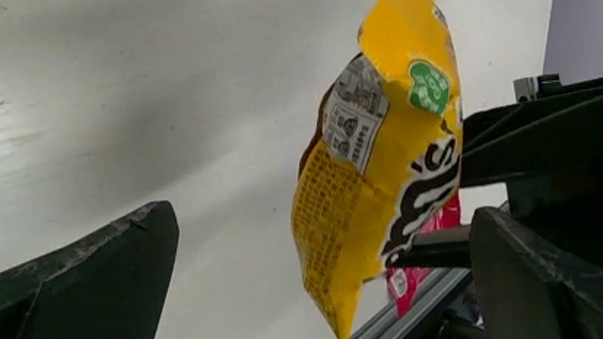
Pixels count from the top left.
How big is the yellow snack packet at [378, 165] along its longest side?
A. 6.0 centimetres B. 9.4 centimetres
B
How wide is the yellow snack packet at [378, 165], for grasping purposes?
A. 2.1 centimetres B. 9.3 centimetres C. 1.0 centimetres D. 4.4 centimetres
D
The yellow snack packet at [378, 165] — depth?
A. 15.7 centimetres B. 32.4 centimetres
A
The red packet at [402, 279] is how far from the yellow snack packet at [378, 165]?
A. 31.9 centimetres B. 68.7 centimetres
A
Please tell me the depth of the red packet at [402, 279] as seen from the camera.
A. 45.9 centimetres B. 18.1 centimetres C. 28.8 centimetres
A
